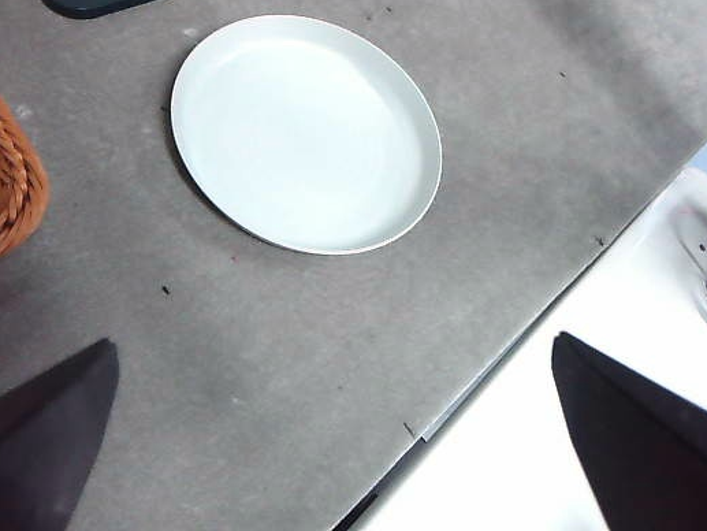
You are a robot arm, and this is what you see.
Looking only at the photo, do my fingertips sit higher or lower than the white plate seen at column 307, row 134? Lower
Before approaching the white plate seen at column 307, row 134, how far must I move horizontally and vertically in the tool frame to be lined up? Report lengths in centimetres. 2.2 cm to the left / 3.4 cm down
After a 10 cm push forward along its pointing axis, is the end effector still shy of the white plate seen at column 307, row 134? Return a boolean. True
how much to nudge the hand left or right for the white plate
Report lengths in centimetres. 2.2 cm to the left
